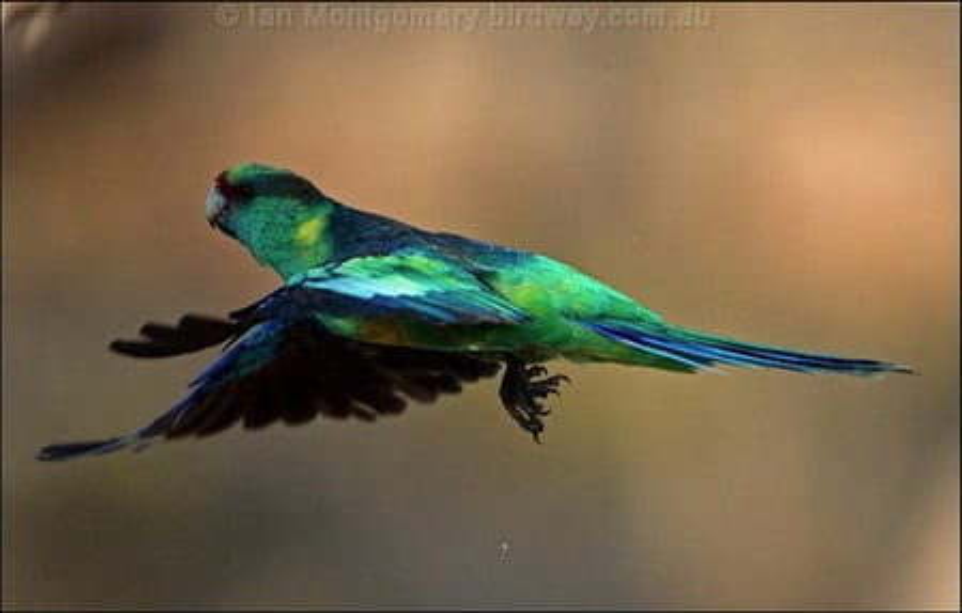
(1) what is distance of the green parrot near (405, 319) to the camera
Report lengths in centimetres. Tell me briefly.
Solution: The depth of the green parrot near (405, 319) is 100.9 centimetres.
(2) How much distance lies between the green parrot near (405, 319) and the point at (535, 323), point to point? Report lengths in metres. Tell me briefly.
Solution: The green parrot near (405, 319) and the point at (535, 323) sit about 0.092 metres from each other.
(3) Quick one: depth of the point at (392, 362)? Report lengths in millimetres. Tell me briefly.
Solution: The camera sees the point at (392, 362) at a depth of 1119 millimetres.
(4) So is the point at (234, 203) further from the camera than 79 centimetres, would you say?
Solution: yes
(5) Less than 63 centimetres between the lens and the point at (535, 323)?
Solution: no
